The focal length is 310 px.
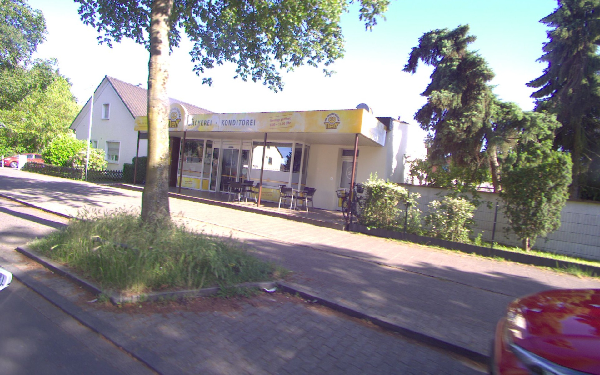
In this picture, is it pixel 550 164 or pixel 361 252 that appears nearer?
pixel 361 252

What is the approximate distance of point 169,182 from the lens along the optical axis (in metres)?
5.09

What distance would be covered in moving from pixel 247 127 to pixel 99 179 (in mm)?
12014

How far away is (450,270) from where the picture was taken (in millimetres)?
5963

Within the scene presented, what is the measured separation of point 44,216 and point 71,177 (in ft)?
42.6

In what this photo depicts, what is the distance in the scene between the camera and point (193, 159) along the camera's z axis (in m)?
17.3

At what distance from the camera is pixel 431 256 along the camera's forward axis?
22.8 feet

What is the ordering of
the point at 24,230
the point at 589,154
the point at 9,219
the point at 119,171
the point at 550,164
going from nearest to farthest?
the point at 24,230, the point at 9,219, the point at 550,164, the point at 589,154, the point at 119,171

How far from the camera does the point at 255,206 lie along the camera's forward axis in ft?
38.2

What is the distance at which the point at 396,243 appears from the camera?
801cm

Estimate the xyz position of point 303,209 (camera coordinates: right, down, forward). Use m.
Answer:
(0.07, 0.50, 11.93)

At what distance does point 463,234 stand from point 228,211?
7.35 m

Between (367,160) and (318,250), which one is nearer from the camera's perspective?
(318,250)

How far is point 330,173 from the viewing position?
41.5 feet

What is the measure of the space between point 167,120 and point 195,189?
1108 centimetres

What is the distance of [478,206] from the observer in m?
9.25

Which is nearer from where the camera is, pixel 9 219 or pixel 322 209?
pixel 9 219

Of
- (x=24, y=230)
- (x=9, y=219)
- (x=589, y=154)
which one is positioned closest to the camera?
(x=24, y=230)

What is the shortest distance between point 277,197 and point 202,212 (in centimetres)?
369

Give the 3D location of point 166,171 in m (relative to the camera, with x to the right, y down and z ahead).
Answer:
(-2.22, -0.39, 5.05)

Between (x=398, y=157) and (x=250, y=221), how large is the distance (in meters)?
7.09

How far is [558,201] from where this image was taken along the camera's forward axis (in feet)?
25.0

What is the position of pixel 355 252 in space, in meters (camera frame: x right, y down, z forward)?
(1.17, 1.18, 6.66)
